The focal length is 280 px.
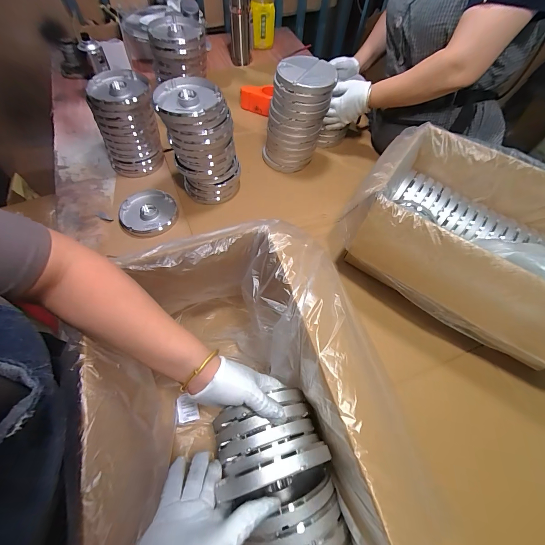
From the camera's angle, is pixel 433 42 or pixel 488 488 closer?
pixel 488 488

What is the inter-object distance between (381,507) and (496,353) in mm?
453

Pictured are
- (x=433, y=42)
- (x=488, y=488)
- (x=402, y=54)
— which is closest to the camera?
(x=488, y=488)

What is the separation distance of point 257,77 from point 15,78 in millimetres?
874

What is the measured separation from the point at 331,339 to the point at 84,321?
0.910ft

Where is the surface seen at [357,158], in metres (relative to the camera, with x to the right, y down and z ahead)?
(0.253, -0.339, 0.838)

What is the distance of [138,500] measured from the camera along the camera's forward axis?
301 mm

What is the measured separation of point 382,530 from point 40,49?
1.522 metres

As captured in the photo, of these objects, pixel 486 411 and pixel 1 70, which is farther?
pixel 1 70

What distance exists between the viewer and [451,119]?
65.9 cm

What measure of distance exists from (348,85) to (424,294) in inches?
21.23

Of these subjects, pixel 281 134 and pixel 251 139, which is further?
pixel 251 139

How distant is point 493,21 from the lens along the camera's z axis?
1.635 feet

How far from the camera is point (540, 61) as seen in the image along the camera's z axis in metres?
1.568

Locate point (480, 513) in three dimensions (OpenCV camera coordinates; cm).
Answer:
(32.6, 37.9, 44.0)

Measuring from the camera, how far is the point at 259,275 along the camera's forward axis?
39.6 centimetres

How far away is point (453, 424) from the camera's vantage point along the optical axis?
0.506 metres

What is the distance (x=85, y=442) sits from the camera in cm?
28.5

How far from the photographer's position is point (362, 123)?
0.890m

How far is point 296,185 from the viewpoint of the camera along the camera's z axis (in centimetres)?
76.8

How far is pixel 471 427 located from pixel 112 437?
0.575m

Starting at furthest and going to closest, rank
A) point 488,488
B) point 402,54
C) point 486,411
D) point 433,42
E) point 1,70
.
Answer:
point 1,70, point 402,54, point 433,42, point 486,411, point 488,488

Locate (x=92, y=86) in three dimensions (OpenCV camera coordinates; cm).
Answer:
(-40.7, -42.1, 63.3)
